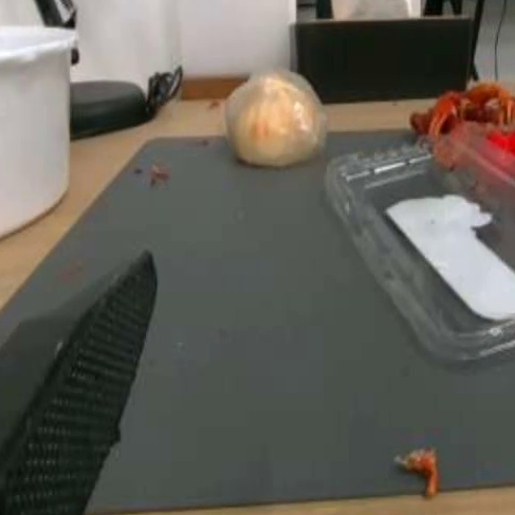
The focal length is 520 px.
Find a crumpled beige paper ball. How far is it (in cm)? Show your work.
Position in the image: (273, 118)
Endpoints: (224, 117), (326, 117)
Apparent size = 326 - 224 = 102 px
Real size ≈ 8.8 cm
Depth = focal length · real size / apparent size = 520 · 8.8 / 102 = 44.9 cm
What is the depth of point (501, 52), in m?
2.745
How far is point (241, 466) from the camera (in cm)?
17.5
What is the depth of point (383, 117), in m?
0.597
